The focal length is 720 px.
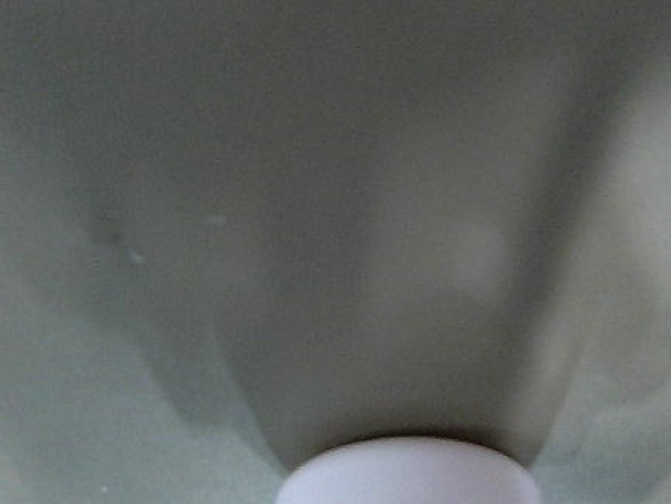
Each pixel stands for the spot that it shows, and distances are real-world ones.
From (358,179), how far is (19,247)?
0.051 m

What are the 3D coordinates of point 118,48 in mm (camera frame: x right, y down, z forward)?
(-23, -22, 77)

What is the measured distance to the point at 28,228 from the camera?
0.101 metres

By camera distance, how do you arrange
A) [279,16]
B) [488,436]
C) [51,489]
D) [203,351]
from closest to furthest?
[279,16]
[203,351]
[488,436]
[51,489]

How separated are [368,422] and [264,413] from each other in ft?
0.067

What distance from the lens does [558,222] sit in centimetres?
9.6

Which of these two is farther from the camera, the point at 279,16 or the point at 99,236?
the point at 99,236

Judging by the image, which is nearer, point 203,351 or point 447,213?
point 447,213

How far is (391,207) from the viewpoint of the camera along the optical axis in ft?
0.311

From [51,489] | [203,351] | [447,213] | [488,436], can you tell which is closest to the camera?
[447,213]

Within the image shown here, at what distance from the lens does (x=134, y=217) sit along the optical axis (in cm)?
9.8

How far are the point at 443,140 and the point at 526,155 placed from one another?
0.011m

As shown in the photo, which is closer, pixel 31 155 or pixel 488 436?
pixel 31 155

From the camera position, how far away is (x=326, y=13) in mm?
73

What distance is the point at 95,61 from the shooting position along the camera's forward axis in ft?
0.257

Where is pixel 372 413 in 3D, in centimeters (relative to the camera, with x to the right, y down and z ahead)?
(0.7, 3.1, 13.9)

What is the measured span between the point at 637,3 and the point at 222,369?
0.090 metres

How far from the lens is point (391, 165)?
8.9 centimetres

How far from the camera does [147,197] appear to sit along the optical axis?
3.73 inches

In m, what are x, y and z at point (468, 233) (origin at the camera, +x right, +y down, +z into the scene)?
(0.018, -0.003, 0.098)

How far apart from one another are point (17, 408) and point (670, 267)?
0.121 meters

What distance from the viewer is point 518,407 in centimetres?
13.6
